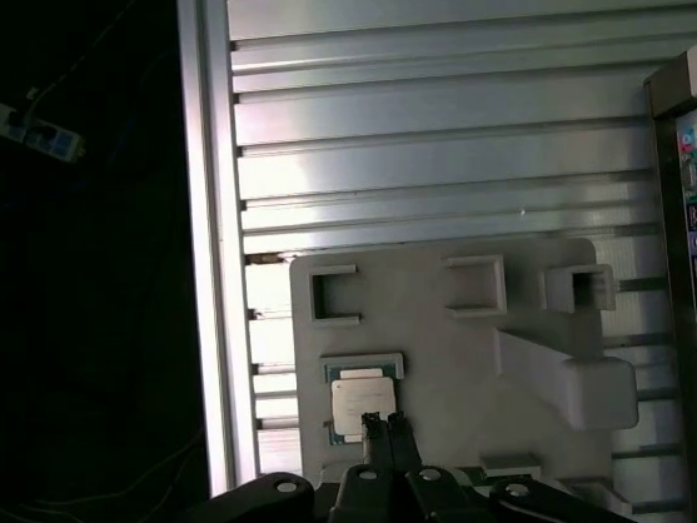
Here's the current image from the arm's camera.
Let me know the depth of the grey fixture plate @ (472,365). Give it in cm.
about 35.0 cm
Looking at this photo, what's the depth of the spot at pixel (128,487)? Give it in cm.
about 118.7 cm
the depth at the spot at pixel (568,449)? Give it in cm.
about 34.8 cm
